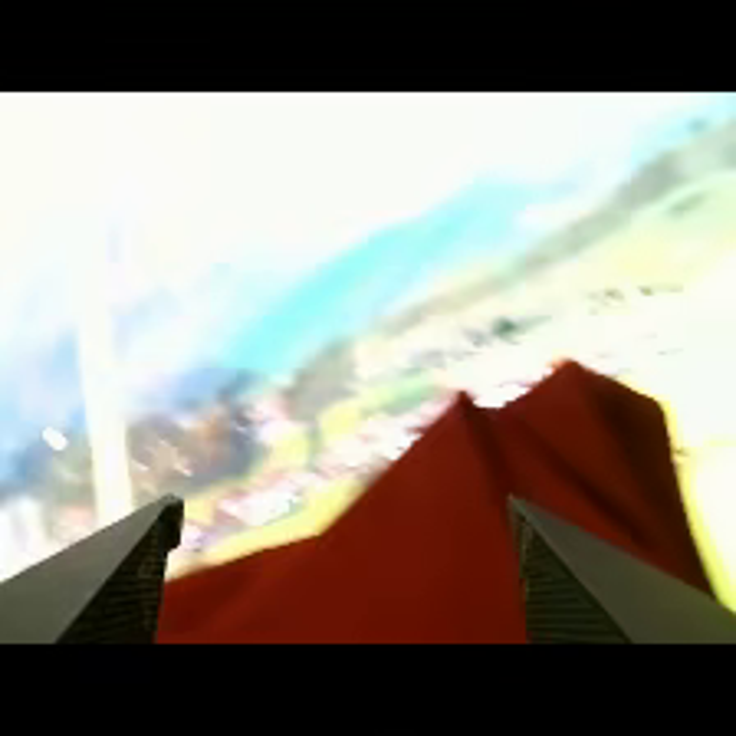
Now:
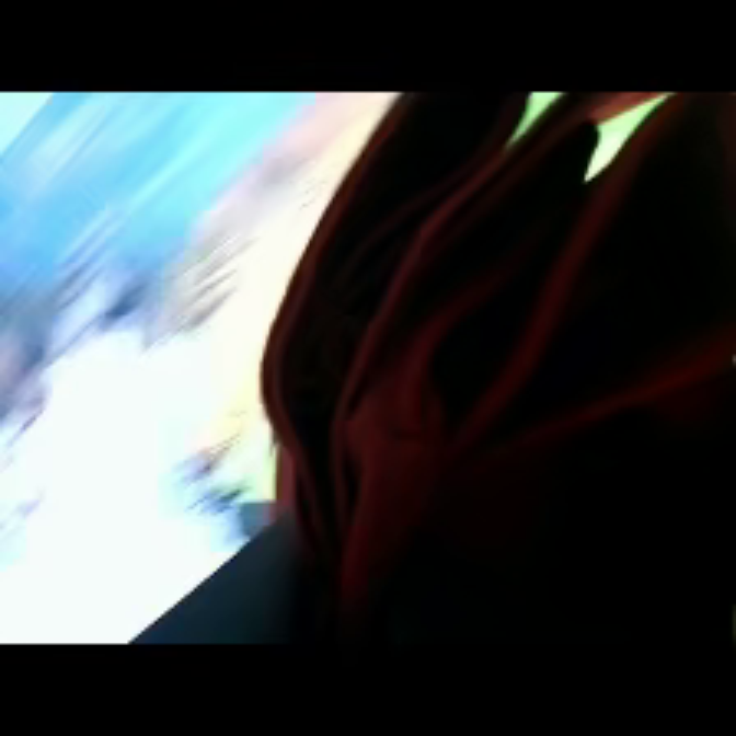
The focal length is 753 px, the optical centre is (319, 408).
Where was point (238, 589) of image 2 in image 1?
on the gripper
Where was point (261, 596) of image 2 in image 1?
on the gripper
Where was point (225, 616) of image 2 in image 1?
on the gripper
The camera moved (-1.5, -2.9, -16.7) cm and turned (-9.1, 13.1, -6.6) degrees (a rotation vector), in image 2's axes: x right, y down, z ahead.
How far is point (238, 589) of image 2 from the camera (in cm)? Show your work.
Same point in image 1: it moves with the camera, so can't triangulate
Depth ~ 12.5 cm
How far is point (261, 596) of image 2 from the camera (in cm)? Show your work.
Same point in image 1: it moves with the camera, so can't triangulate
Depth ~ 12.2 cm
